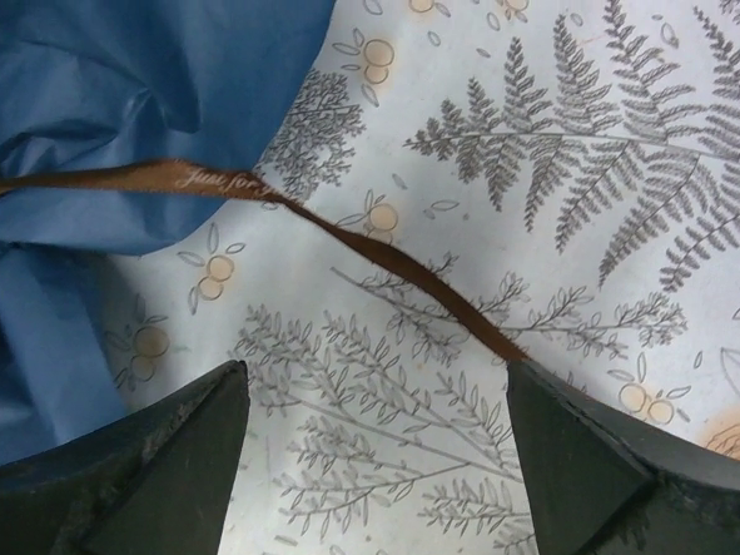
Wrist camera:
Tell me the sideways offset of the brown ribbon at 169,176 relative to the end effector. A rough figure will do. 56 mm to the left
How far am I from the crinkled blue paper at 0,88, measured at the fingertips? A rough figure will do. ~129 mm
camera to the brown ribbon at 169,176 distance pls
A rough figure will do. ~147 mm
